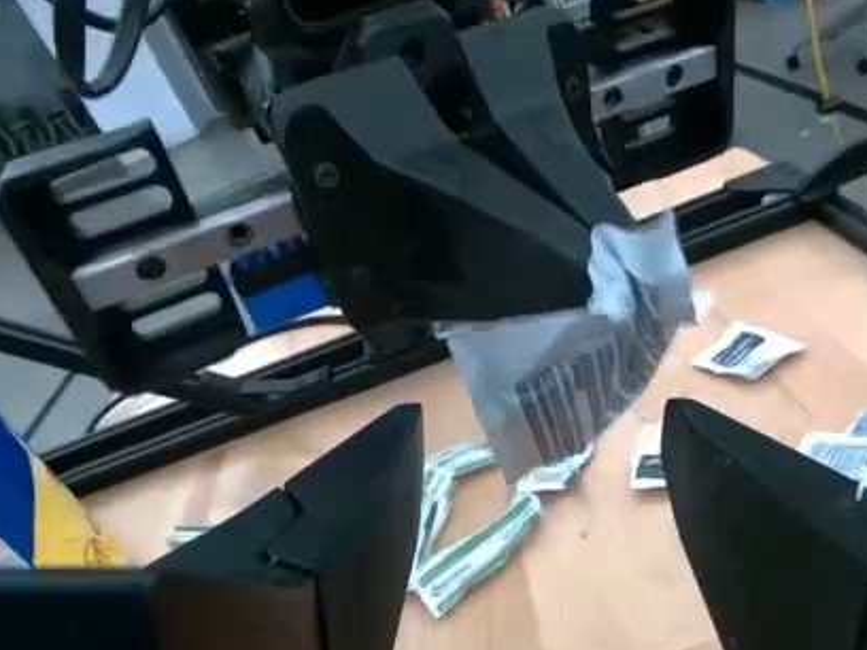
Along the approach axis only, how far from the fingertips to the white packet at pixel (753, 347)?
32.8 cm
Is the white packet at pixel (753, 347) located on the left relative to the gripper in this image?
No
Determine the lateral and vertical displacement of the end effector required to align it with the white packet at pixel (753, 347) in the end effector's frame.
17.6 cm right, 12.9 cm down
